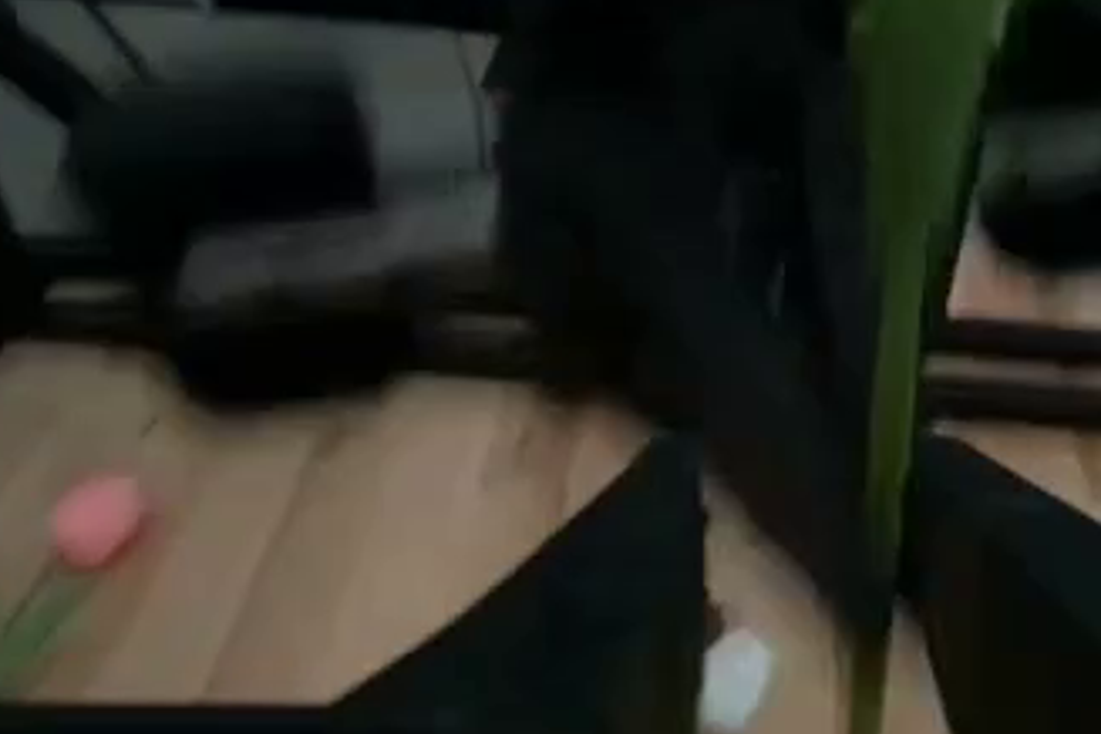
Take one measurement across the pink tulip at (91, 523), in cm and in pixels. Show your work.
Real size ≈ 4.7 cm
Opposite edges: (58, 557), (132, 483)
Apparent size = √((132 - 58)² + (557 - 483)²) = 105 px
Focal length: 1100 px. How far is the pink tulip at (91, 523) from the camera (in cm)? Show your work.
Depth = focal length · real size / apparent size = 1100 · 4.7 / 105 = 49.2 cm
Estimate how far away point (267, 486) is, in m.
0.56
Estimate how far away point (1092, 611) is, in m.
0.07
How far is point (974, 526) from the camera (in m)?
0.09
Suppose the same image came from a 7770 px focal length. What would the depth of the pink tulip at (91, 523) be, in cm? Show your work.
Depth = focal length · real size / apparent size = 7770 · 4.7 / 105 = 347.8 cm
